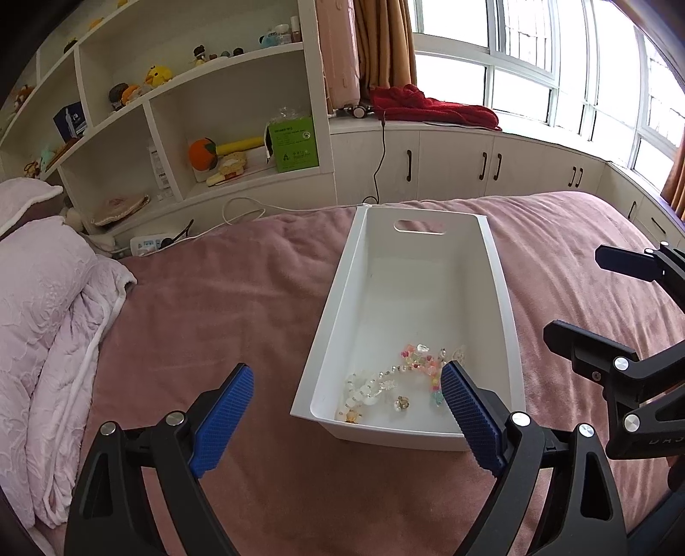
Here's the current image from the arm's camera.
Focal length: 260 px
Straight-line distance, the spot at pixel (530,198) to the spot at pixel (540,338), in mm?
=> 443 mm
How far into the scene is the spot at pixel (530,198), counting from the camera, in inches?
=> 20.7 in
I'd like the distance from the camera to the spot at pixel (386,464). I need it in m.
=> 0.224 m
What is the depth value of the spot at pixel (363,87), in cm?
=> 91.6 cm
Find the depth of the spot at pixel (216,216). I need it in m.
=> 0.575 m
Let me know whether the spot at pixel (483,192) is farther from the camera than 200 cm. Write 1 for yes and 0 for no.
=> 0
